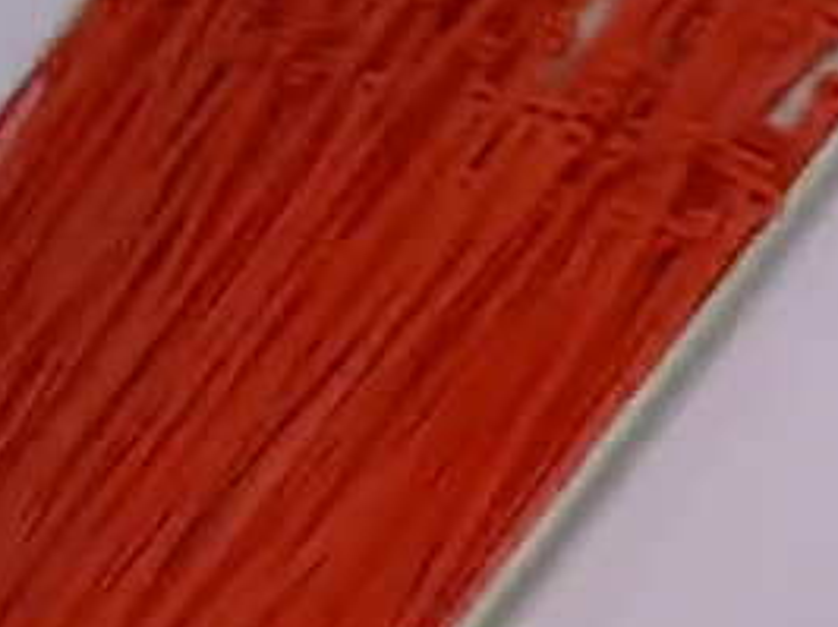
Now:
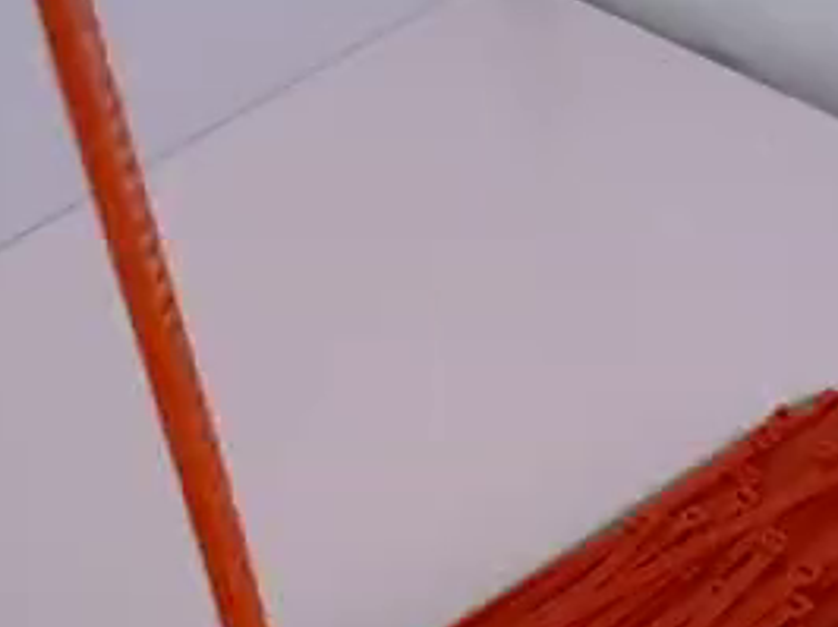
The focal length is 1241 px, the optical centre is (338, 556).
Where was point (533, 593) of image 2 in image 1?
[29, 96]
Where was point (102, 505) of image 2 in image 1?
out of view
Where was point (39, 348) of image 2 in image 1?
out of view
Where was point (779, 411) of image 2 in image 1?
out of view
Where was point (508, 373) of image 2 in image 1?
out of view
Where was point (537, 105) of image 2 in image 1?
out of view
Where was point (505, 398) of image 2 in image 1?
out of view
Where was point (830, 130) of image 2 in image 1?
out of view
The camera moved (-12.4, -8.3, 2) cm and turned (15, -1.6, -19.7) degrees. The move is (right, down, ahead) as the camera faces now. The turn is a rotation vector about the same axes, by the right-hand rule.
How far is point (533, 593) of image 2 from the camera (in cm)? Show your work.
In image 1: (29, 96)
Lens distortion: small
Corrected for the turn = (29, 96) rotated by (-15, 1.6, 19.7) degrees = (192, 371)
Disparity in x = 192 - 533 = -341 px
Pixels from centre = 192 - 338 = -146 px
Depth = (focal length * move right - pixels from centre * move ahead) / disparity = (1241 * (-12.4) - (-146) * 2) / (-341) = (-15388.4 - (-292)) / (-341) = -15096.4 / (-341) = 44.3 cm
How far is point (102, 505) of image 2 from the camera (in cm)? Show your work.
In image 1: out of view, so can't triangulate
Depth ~ 54.2 cm
